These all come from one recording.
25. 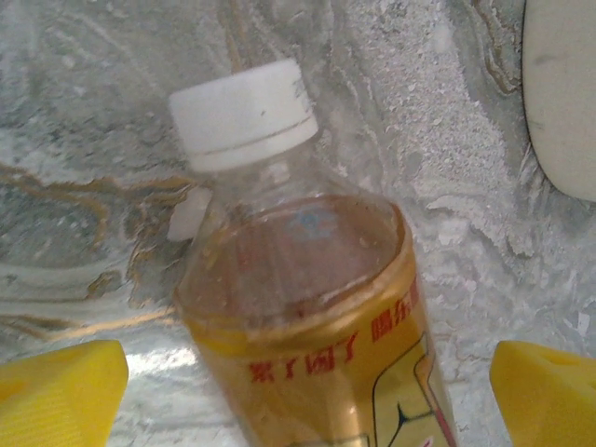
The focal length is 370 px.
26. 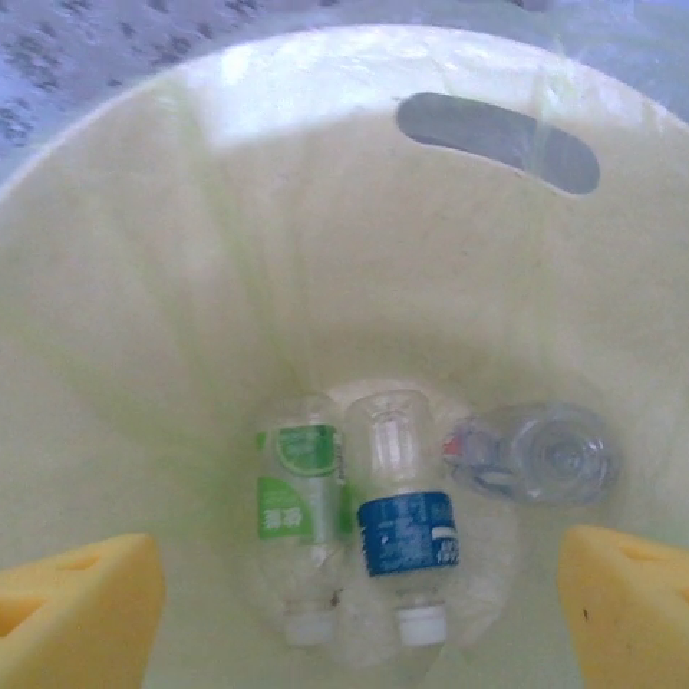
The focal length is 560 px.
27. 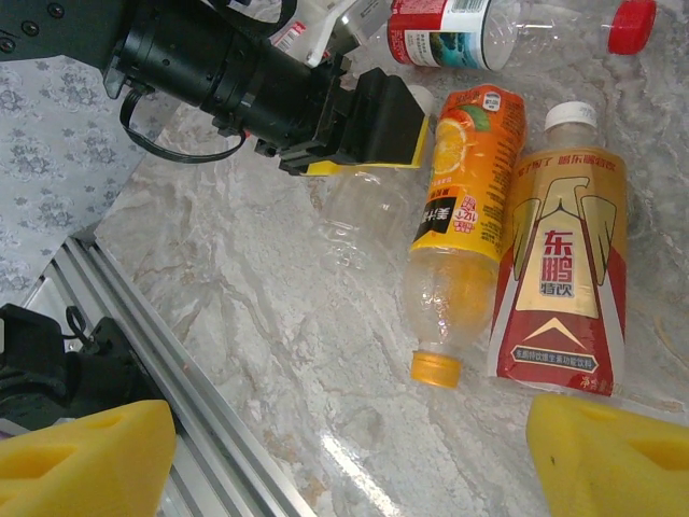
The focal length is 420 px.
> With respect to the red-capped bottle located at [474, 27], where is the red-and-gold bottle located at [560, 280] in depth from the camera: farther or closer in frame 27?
closer
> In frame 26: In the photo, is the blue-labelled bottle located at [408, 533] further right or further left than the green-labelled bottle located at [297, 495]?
right
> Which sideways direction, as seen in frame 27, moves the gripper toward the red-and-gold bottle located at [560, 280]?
right
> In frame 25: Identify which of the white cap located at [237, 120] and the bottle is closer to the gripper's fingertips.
the bottle
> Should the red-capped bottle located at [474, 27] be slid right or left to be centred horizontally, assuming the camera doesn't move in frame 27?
left
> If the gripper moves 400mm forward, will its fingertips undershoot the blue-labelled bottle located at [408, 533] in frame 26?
no
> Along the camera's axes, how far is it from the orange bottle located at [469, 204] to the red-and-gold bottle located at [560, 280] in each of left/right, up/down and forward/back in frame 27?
33mm right; 45mm down; 49mm back
